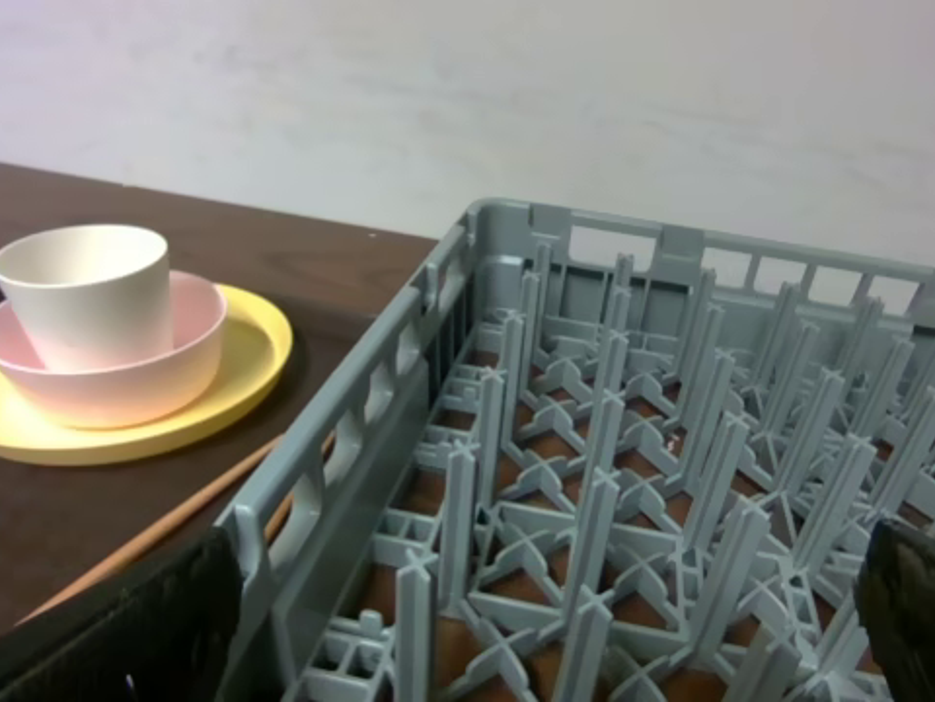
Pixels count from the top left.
If you faced the camera, which of your ears, right or left, would be farther from the white cup?
left
Could the gripper sweep through the whole right half of the photo and hit the white cup?
no
